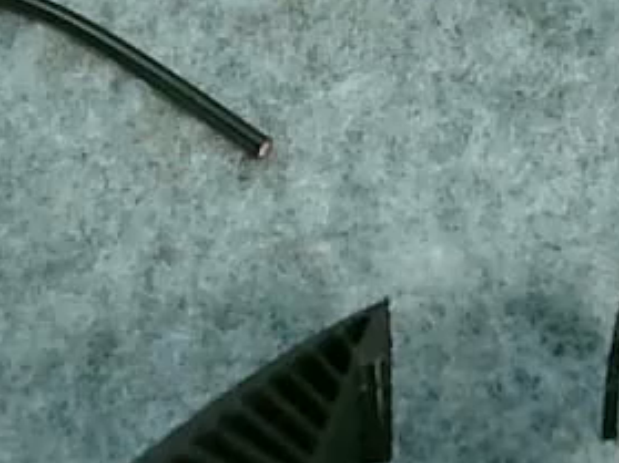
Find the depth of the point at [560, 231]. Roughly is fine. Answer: 5 in.
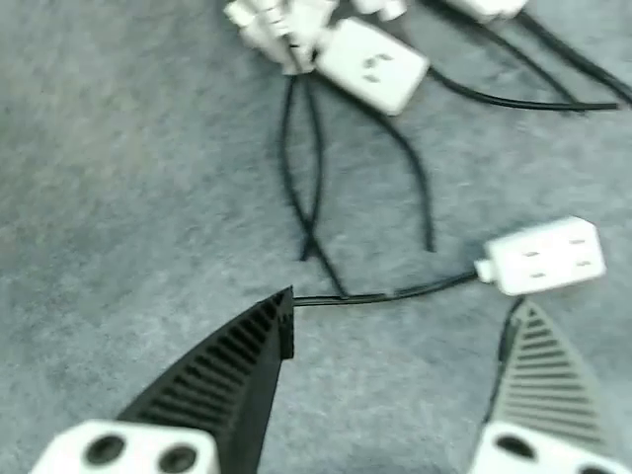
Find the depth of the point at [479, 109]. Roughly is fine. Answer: 9 in.
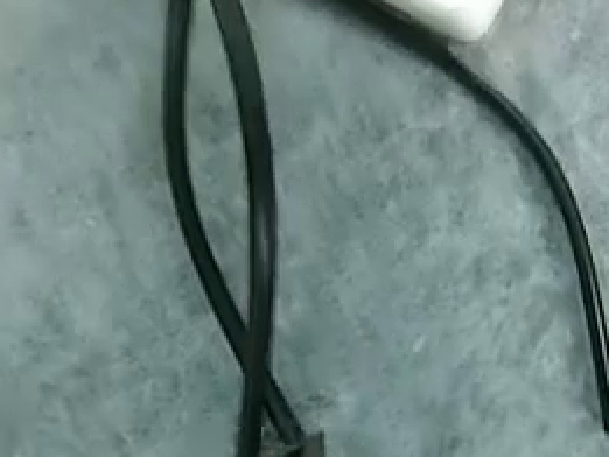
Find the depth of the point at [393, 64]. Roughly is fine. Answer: 8 in.
